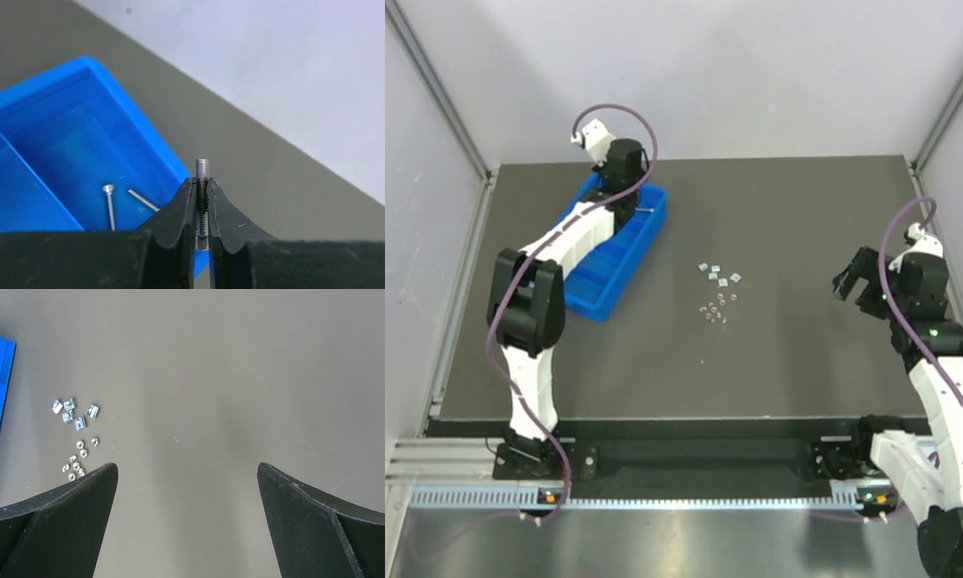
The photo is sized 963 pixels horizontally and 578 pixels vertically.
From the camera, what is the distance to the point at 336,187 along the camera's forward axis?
1.453 feet

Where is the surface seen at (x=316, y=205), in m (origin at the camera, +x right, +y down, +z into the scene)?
(0.191, 0.094, 0.412)

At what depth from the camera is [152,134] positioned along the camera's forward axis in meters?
0.237

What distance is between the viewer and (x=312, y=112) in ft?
1.167

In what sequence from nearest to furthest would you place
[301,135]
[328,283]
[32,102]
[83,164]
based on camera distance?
[328,283] < [32,102] < [83,164] < [301,135]

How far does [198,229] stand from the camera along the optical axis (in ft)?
0.349

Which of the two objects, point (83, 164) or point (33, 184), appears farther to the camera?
point (83, 164)

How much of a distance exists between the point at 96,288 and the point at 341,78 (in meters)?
0.329

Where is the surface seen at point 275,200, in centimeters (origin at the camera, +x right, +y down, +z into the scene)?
(11.7, 7.8, 38.0)

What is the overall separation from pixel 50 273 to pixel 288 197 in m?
0.397

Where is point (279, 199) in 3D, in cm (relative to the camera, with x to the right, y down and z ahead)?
(12.3, 7.8, 38.3)

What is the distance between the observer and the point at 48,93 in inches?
8.71

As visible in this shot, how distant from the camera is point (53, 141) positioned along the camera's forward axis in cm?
27.5

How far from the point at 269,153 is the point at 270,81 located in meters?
0.111

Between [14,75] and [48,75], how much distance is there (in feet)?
0.325

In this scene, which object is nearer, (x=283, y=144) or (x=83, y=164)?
(x=83, y=164)

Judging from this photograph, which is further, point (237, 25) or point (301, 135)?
point (301, 135)

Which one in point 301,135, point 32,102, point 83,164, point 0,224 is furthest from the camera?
point 301,135

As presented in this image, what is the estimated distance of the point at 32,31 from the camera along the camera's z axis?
302 mm

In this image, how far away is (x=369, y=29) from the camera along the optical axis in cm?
24.0

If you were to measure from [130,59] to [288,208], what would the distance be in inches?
11.56

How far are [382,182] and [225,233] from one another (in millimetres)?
469

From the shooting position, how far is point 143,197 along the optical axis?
29.6cm
